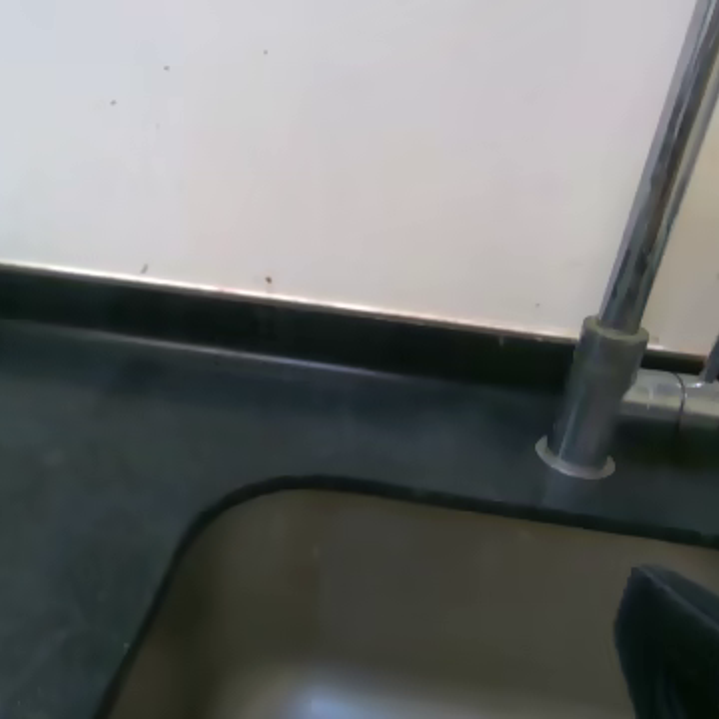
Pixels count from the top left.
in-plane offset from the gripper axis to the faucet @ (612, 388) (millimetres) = right by 172 / down by 118
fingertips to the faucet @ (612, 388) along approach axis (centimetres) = 26
